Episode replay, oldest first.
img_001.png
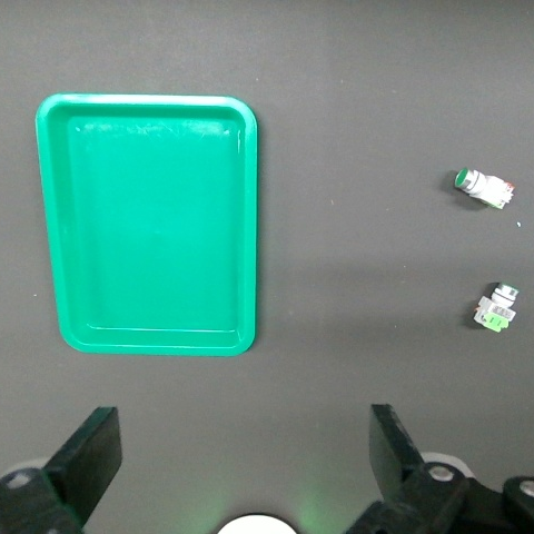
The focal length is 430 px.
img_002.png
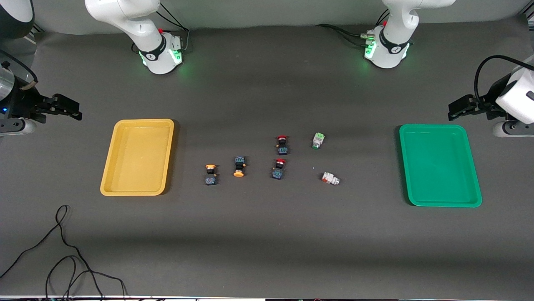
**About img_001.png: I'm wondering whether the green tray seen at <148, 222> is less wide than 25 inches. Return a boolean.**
true

